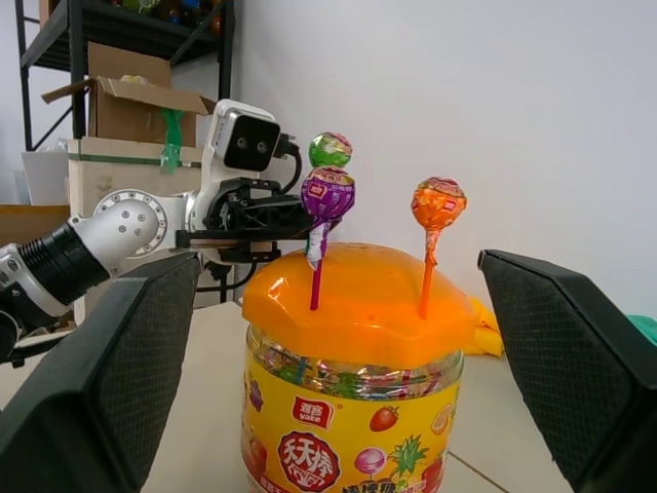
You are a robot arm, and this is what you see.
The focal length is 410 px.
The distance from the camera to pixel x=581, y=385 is 64 mm.
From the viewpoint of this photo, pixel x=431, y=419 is 221 mm away.
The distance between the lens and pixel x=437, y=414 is 223 mm.
